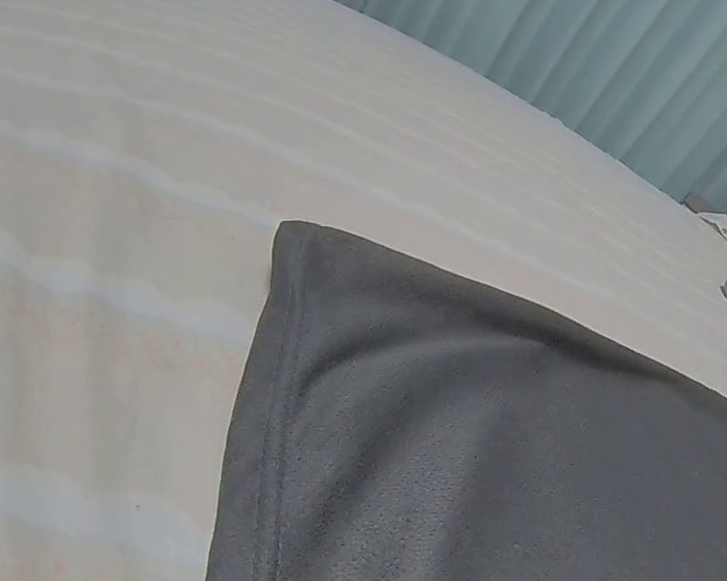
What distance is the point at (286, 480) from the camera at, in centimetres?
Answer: It's 11.7 centimetres away.
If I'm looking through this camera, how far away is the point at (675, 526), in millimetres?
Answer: 147 millimetres.
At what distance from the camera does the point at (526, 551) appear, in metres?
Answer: Looks like 0.118 metres.
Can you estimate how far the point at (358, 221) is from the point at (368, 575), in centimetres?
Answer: Close to 17.9 centimetres.
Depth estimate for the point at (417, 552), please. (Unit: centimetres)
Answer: Around 10.9 centimetres.
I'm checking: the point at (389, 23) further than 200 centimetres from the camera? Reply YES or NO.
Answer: NO
